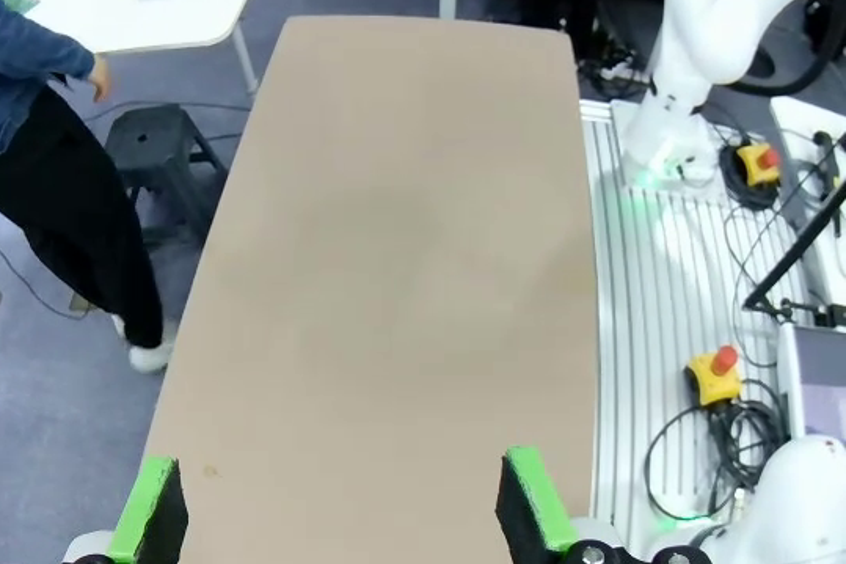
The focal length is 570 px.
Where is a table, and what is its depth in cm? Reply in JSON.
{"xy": [407, 238], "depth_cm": 84.7}
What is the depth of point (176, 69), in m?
2.418
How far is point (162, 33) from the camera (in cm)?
116.4
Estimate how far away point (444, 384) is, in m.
0.745
